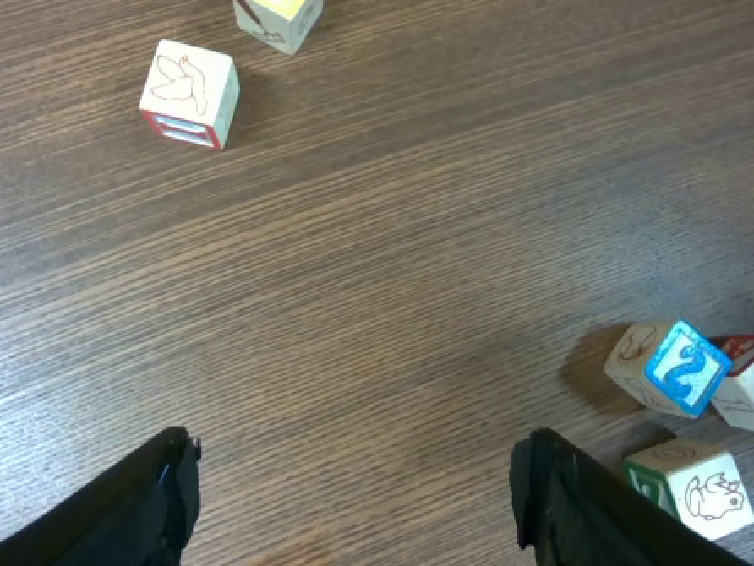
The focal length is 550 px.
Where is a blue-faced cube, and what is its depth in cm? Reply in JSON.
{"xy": [666, 365], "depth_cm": 21.7}
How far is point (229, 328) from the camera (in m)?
0.23
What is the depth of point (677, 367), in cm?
21.8
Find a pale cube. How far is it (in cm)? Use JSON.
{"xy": [190, 90], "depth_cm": 21.3}
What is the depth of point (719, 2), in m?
0.28
